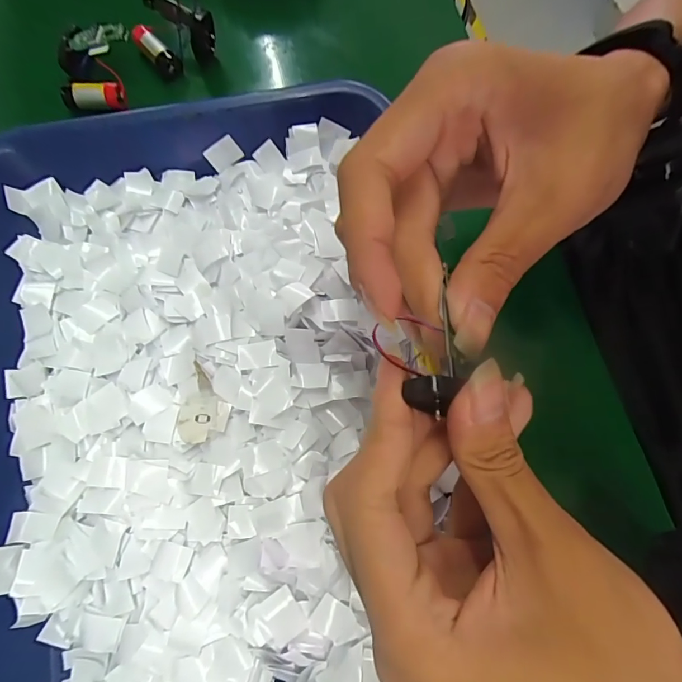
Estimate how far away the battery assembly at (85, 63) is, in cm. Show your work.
Edges: (94, 25), (94, 113)
True size ~ 5.8 cm
Size in pixels = 113 - 25 = 88 px
Focal length ~ 430 px
Distance from the camera = focal length * true size / size in pixels = 430 * 5.8 / 88 = 28.3 cm
